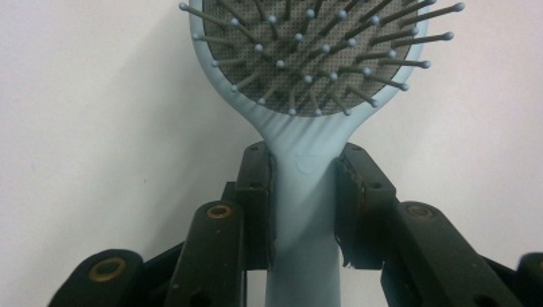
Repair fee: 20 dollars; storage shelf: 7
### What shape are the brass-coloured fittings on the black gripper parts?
Round, like rings

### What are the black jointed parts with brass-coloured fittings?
They are the fingers of a gripper.

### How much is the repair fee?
20 dollars

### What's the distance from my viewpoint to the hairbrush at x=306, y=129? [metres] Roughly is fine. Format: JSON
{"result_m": 0.08}

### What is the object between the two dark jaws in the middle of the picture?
A hairbrush

